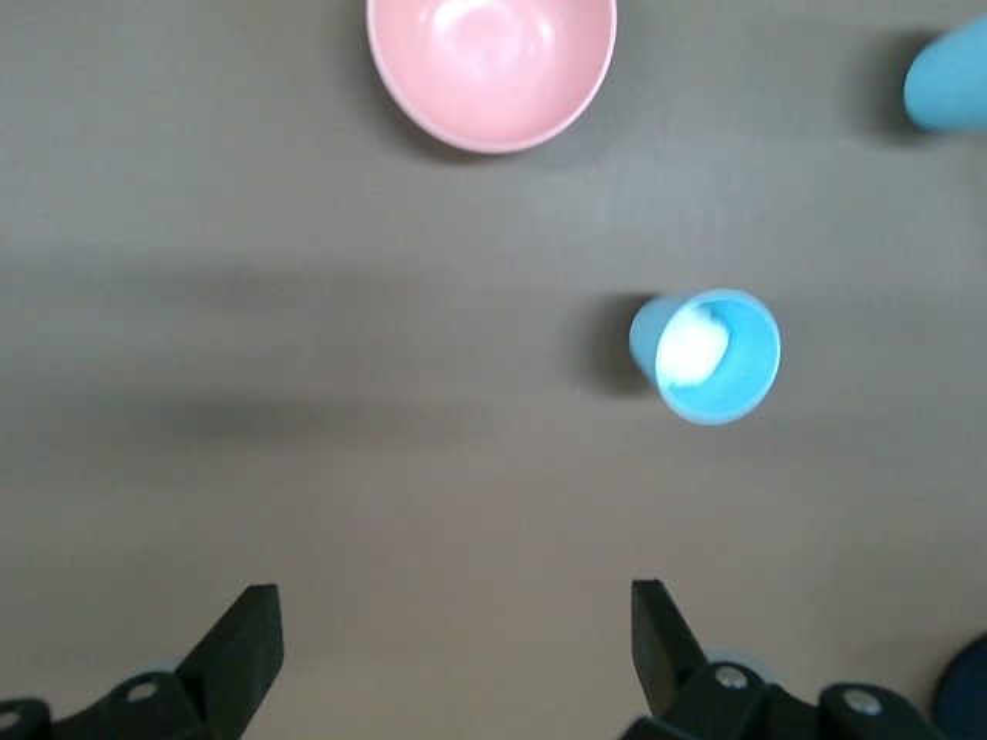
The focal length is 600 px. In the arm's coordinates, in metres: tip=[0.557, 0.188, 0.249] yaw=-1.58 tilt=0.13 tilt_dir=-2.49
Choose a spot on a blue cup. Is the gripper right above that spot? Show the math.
Blue cup: pixel (947, 76)
Where the gripper would land: (447, 379)
Gap right in the picture ≈ 0.305 m
Gap up in the picture ≈ 0.188 m
Picture right, in the arm's axes = (cos(yaw), sin(yaw)) = (cos(-1.58), sin(-1.58)) = (-0.009, -1.000)
Picture up, in the arm's axes = (-sin(yaw), cos(yaw)) = (1.000, -0.009)
Move = gap right · picture right + gap up · picture up = 0.305 · (-0.009, -1.000) + 0.188 · (1.000, -0.009) = (0.185, -0.307) m
Goal = tip + move = (0.557, 0.188) + (0.185, -0.307) = (0.742, -0.119) m
Length of the move = √(0.185² + (-0.307)²) = 0.358 m
Lined up (within 0.02 m)? 0.358 ≥ 0.02, so no
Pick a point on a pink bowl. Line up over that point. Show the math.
Pink bowl: pixel (491, 76)
Where the gripper would land: (447, 379)
Gap right in the picture ≈ 0.030 m
Gap up in the picture ≈ 0.188 m
Picture right, in the arm's axes = (cos(yaw), sin(yaw)) = (cos(-1.58), sin(-1.58)) = (-0.009, -1.000)
Picture up, in the arm's axes = (-sin(yaw), cos(yaw)) = (1.000, -0.009)
Move = gap right · picture right + gap up · picture up = 0.030 · (-0.009, -1.000) + 0.188 · (1.000, -0.009) = (0.188, -0.032) m
Goal = tip + move = (0.557, 0.188) + (0.188, -0.032) = (0.745, 0.156) m
Length of the move = √(0.188² + (-0.032)²) = 0.191 m
Already lined up (within 0.02 m)? 0.191 ≥ 0.02, so no
